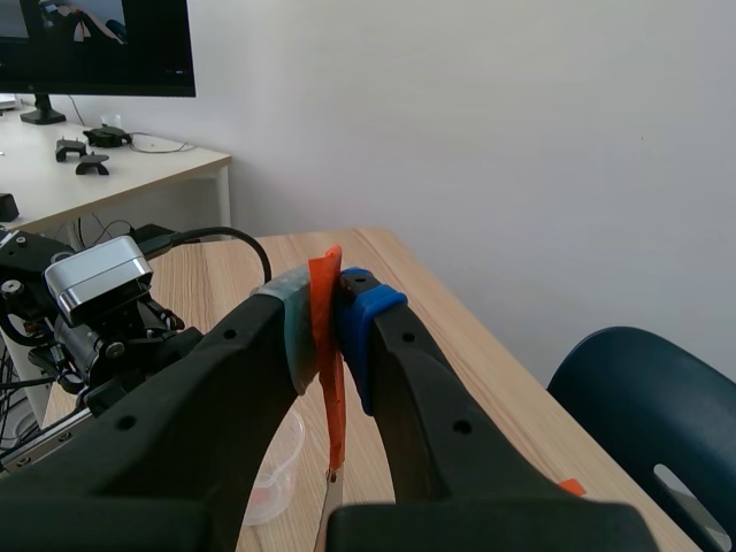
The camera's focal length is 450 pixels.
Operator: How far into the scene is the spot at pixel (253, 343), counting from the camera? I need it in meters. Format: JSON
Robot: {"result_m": 0.087}
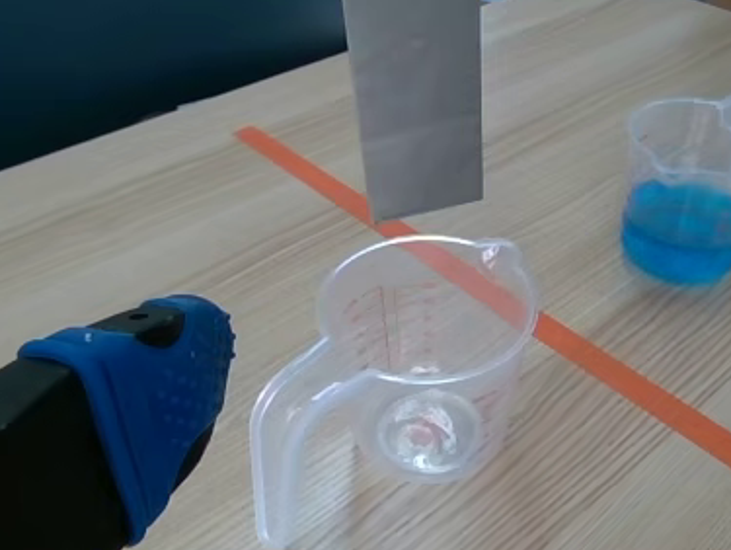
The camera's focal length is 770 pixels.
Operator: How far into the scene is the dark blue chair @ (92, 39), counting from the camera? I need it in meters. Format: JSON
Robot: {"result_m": 0.706}
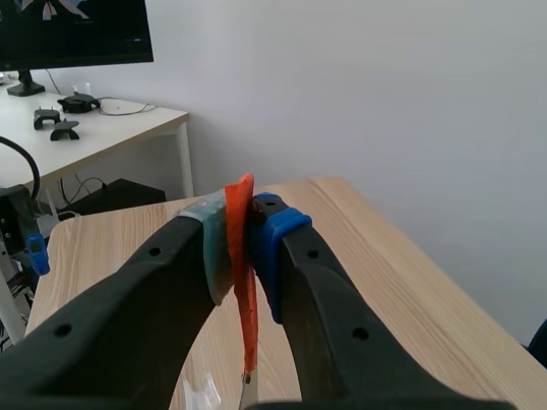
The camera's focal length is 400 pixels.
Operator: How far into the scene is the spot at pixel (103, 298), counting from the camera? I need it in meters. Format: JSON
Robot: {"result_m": 0.072}
